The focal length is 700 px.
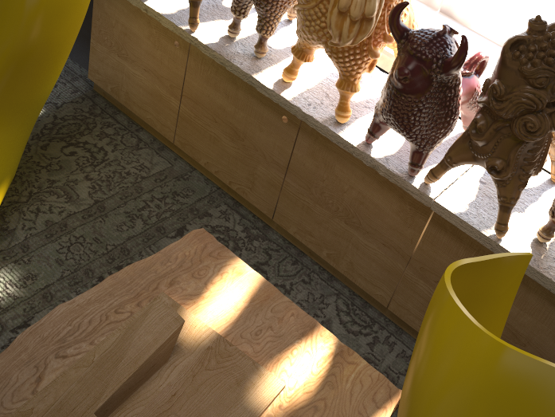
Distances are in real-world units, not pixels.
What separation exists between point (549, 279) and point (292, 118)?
0.82 metres

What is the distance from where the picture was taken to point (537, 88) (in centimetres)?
144

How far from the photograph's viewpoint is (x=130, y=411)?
4.68ft

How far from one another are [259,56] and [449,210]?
733 millimetres

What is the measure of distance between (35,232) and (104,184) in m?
0.28

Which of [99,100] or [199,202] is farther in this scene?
[99,100]

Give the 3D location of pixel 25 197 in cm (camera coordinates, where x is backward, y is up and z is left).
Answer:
(-219, 4, 76)

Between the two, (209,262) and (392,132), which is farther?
(392,132)

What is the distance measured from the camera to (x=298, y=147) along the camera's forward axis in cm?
204

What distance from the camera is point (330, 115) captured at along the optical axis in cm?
193

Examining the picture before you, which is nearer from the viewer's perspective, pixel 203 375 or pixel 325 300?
pixel 203 375

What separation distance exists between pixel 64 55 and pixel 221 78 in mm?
507

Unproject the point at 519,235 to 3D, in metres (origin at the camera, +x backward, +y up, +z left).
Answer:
(-1.73, -0.07, -0.60)

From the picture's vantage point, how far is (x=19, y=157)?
189cm

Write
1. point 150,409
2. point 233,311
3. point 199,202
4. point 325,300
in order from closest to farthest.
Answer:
point 150,409 → point 233,311 → point 325,300 → point 199,202

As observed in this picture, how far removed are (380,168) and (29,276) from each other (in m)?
0.99

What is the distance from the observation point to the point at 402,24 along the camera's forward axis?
159 centimetres

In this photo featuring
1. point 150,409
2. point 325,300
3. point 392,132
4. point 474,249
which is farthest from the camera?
point 325,300

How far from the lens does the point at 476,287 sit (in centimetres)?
128

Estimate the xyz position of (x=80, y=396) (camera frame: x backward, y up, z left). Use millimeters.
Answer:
(-1362, -340, 359)

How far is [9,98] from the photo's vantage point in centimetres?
173

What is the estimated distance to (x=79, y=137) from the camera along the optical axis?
244 centimetres

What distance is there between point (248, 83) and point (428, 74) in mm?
658
